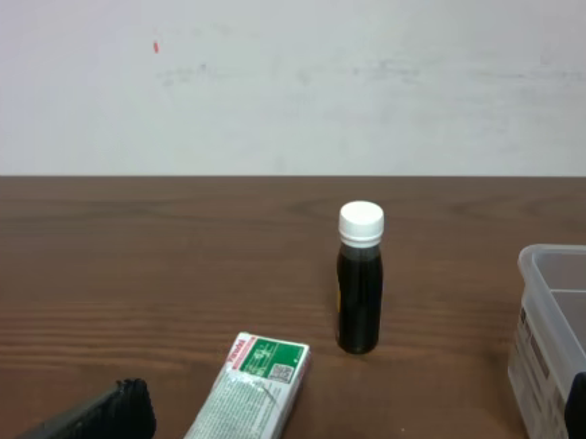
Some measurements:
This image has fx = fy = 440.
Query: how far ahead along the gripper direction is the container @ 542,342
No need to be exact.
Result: 121 millimeters
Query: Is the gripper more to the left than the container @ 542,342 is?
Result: yes
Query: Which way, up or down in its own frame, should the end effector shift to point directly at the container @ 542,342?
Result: down
